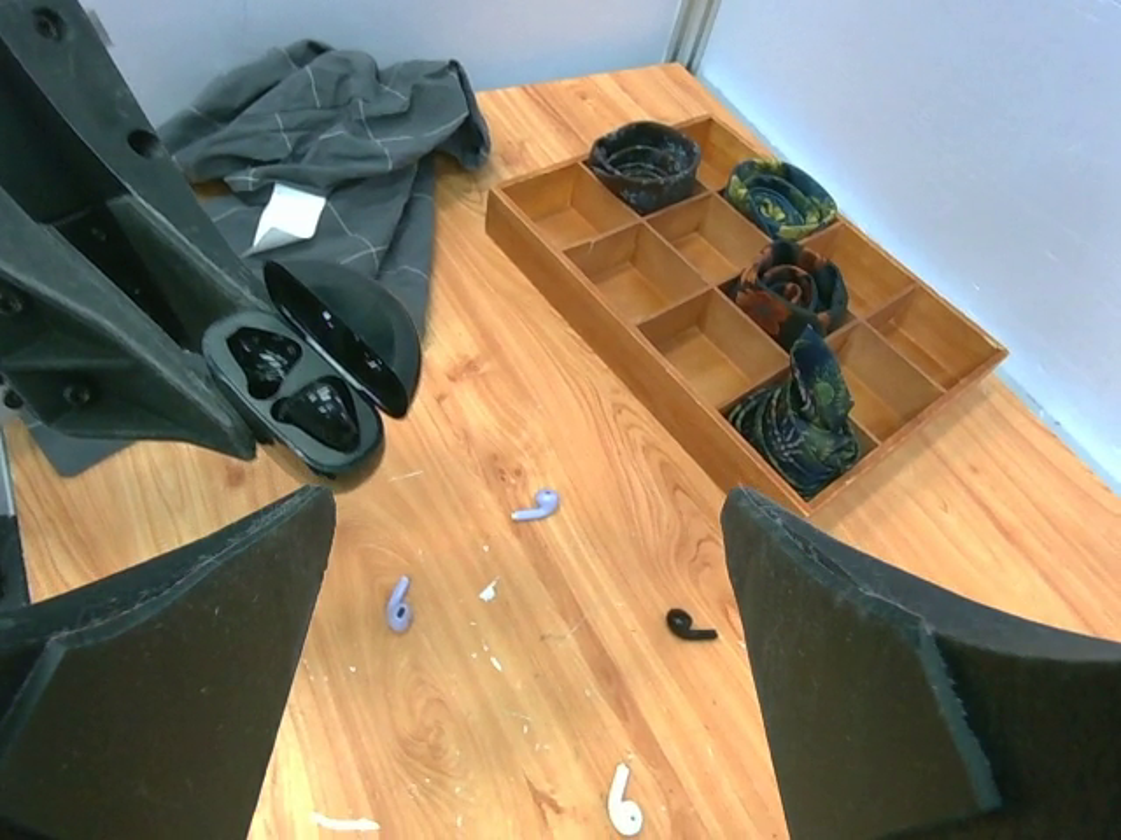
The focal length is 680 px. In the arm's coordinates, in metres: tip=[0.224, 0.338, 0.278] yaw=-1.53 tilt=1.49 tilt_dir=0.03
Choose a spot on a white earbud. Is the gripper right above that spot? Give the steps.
White earbud: pixel (624, 812)
Where the gripper would land: (455, 739)
Offset right in the picture ≈ 0.090 m
Offset up in the picture ≈ -0.033 m
Picture right, in the arm's axes = (cos(yaw), sin(yaw)) = (cos(-1.53), sin(-1.53)) = (0.041, -0.999)
Picture up, in the arm's axes = (-sin(yaw), cos(yaw)) = (0.999, 0.041)
Move = offset right × picture right + offset up × picture up = 0.090 × (0.041, -0.999) + (-0.033) × (0.999, 0.041) = (-0.029, -0.091) m
New position = tip + move = (0.224, 0.338) + (-0.029, -0.091) = (0.195, 0.247) m
Length of the move = √((-0.029)² + (-0.091)²) = 0.096 m
Lined up (within 0.02 m)? 0.096 ≥ 0.02, so no
